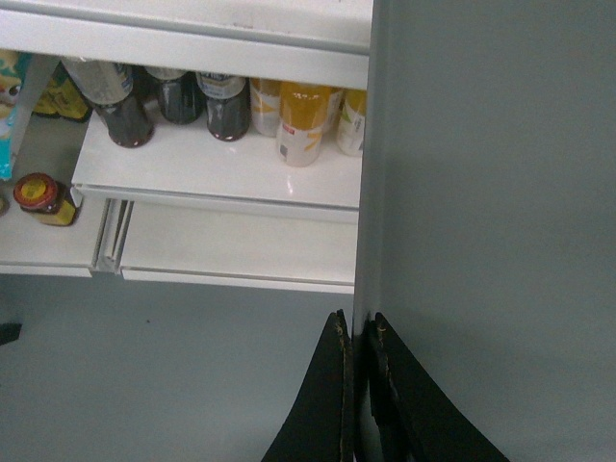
Comparing how far the tray at (491,192) and the point at (149,249) are from the camera, the farther is the point at (149,249).
Seen from the camera, the point at (375,328) lies at a depth of 8.8 cm.
Along the camera's viewing axis, the point at (114,71) is 44.7 cm out.
The depth at the point at (523,361) is 10.8 cm.
The depth of the point at (454,447) is 6.1 cm.
The depth of the point at (285,35) is 26.9 cm.
The camera's distance to the point at (587,240) comes out to 12.1 cm.
